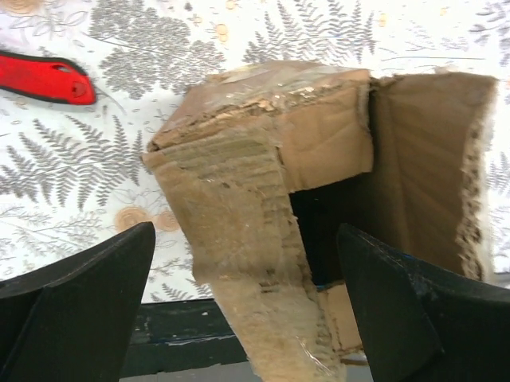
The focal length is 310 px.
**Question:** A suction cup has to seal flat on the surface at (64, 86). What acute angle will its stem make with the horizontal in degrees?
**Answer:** 88 degrees

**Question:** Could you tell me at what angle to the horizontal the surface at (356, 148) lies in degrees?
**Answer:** 9 degrees

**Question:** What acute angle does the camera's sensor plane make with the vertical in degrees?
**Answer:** 65 degrees

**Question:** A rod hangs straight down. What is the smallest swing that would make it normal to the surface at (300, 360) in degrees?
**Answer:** 23 degrees

